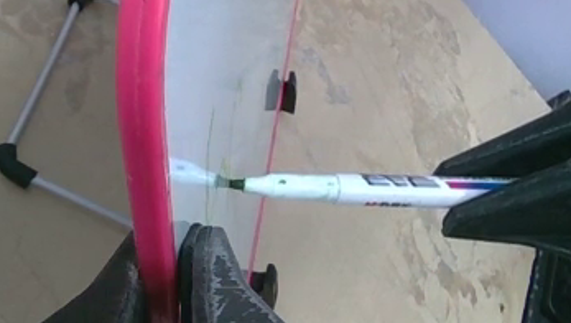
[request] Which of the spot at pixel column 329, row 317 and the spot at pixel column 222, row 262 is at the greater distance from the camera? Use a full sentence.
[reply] Between the spot at pixel column 329, row 317 and the spot at pixel column 222, row 262, the object deeper in the scene is the spot at pixel column 329, row 317.
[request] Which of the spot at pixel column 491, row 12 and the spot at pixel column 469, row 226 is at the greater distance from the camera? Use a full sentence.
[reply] Between the spot at pixel column 491, row 12 and the spot at pixel column 469, row 226, the object deeper in the scene is the spot at pixel column 491, row 12.
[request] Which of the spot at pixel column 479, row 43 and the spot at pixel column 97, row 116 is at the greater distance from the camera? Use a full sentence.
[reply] Between the spot at pixel column 479, row 43 and the spot at pixel column 97, row 116, the object deeper in the scene is the spot at pixel column 479, row 43.
